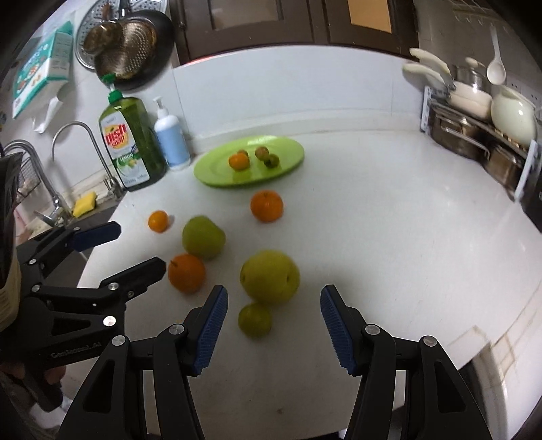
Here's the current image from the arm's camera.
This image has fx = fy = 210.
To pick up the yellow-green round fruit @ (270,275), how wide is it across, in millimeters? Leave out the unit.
47
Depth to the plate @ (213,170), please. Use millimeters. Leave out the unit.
395
